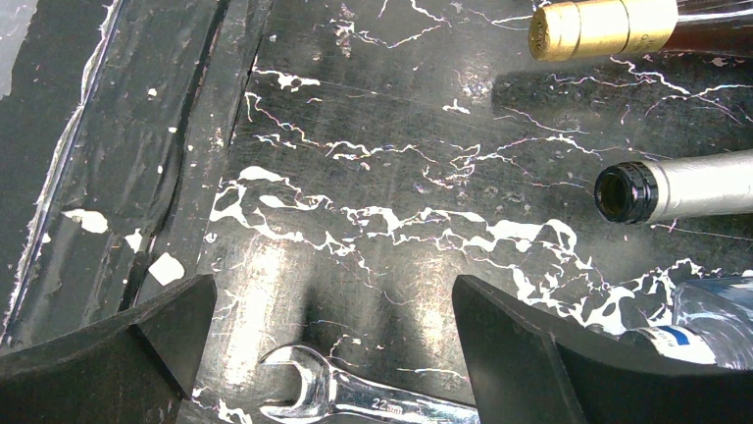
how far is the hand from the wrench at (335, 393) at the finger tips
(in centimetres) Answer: 11.2 cm.
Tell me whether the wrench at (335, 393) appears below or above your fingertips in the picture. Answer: Below.
